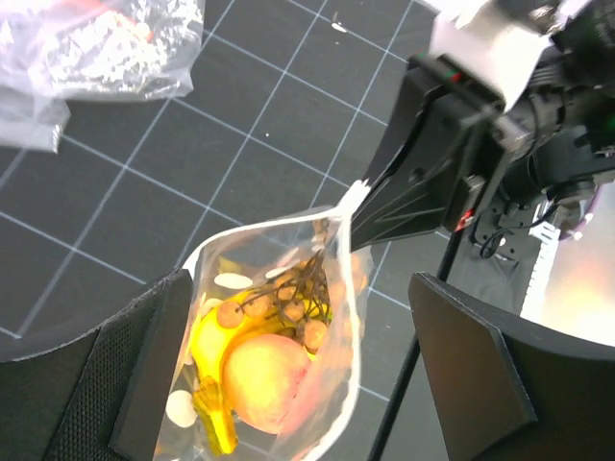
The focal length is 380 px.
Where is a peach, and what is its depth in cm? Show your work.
Location: (264, 379)
Opposite edges: (242, 419), (281, 336)
Size in pixels = sqrt((281 - 242)**2 + (419 - 336)**2) = 92 px
Real size ~ 6.9 cm
Depth = focal length * real size / size in pixels = 380 * 6.9 / 92 = 28.5 cm
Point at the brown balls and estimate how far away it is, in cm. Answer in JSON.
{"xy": [288, 303], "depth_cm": 31.5}
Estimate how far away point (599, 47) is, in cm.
19.1
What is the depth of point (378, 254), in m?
0.47
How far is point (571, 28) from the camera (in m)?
0.20
